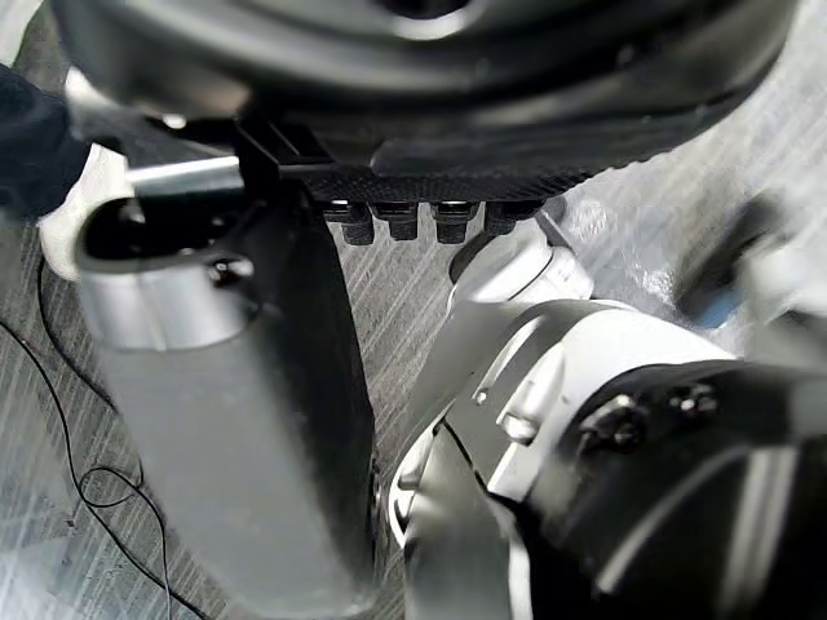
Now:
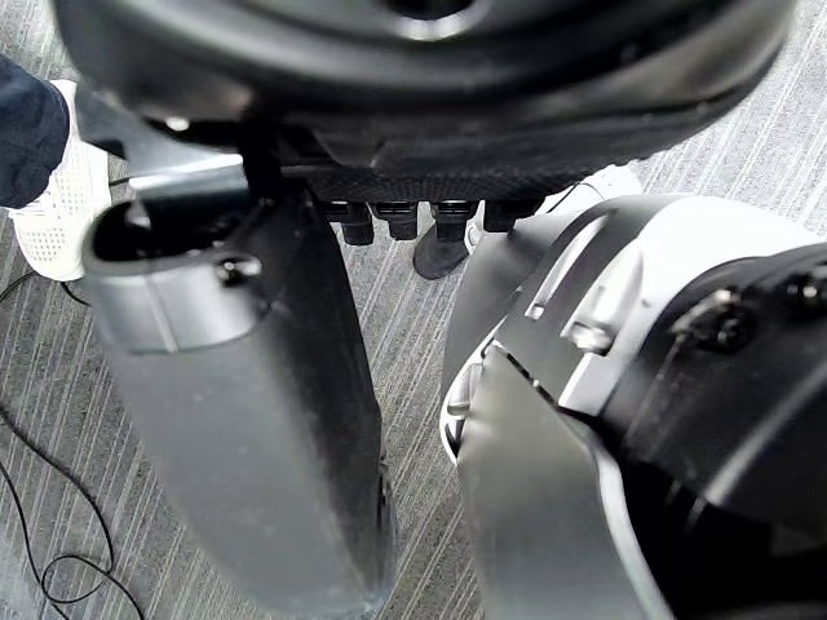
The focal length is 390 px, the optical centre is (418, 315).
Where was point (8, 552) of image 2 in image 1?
[51, 455]
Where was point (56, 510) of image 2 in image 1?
[95, 429]
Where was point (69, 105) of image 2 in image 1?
hidden
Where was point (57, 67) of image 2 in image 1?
hidden
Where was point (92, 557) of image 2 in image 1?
[124, 472]
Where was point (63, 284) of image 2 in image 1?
hidden
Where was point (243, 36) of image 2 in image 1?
on the gripper
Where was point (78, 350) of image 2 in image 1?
hidden
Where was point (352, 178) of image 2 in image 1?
on the gripper
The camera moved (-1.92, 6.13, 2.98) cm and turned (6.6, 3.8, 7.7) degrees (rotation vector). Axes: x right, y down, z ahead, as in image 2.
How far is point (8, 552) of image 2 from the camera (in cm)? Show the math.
Match in image 1: (51, 455)
Lens distortion: too large to triangulate
Estimated depth ≈ 72.1 cm
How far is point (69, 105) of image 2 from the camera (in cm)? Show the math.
Match in image 1: hidden, so can't triangulate
Estimated depth ≈ 54.2 cm
